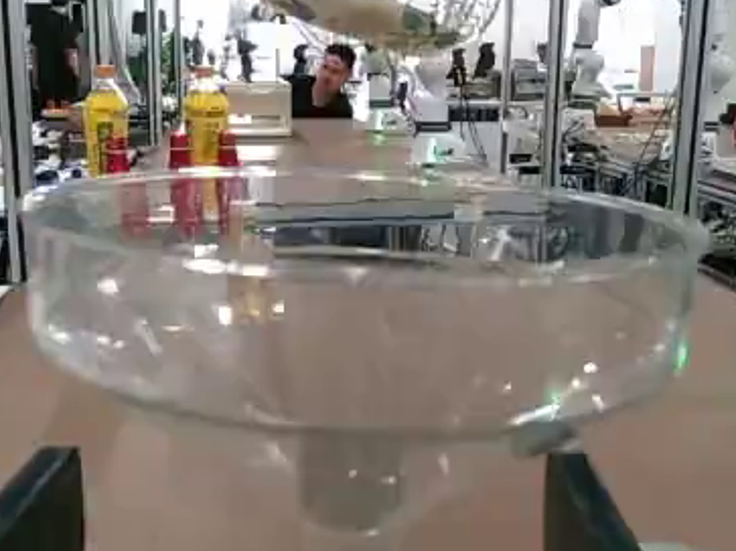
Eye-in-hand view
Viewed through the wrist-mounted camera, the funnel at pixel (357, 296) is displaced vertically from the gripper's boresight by 4.5 cm up.
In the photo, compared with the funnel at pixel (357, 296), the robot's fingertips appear lower.
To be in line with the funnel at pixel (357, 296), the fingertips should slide 0.9 cm to the right.
